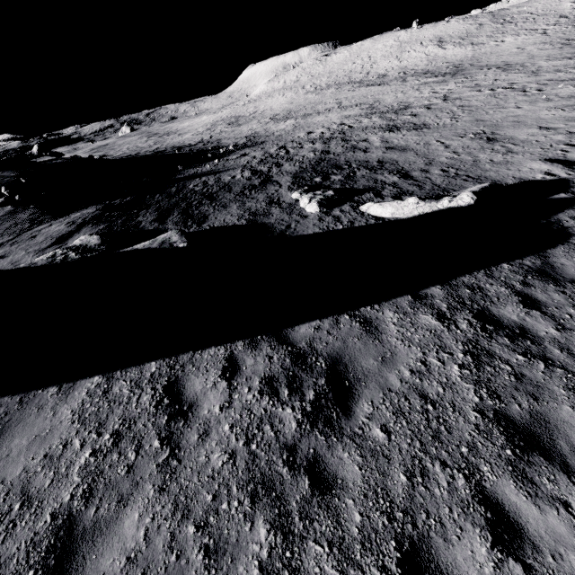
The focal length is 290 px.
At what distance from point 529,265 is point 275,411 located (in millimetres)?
6402

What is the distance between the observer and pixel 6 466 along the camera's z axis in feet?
14.2

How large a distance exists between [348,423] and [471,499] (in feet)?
5.16

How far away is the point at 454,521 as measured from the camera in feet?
10.4

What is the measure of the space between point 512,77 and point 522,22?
3490cm

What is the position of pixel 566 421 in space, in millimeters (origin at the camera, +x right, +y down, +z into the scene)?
(3665, 1765, 3777)

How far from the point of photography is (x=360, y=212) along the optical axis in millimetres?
10008

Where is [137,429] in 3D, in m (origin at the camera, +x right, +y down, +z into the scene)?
(-2.34, 2.23, 4.50)

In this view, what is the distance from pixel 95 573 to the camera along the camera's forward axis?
3.21 meters

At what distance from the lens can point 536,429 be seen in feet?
12.3

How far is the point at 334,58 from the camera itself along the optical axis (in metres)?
67.4

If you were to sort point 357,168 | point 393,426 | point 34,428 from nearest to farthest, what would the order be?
1. point 393,426
2. point 34,428
3. point 357,168

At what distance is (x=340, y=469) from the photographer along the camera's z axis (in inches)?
146

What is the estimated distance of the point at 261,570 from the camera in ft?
10.0

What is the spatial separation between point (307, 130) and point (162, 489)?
2928cm

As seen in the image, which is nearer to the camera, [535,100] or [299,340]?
[299,340]

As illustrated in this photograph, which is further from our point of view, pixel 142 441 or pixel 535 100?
pixel 535 100

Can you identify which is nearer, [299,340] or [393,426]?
[393,426]

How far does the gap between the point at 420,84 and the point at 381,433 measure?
133 ft

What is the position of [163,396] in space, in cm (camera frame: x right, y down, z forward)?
(-214, 188, 495)

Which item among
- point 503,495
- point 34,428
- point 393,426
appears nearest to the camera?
point 503,495

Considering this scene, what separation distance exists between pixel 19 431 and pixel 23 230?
12131 millimetres

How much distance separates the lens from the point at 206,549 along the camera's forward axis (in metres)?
3.25
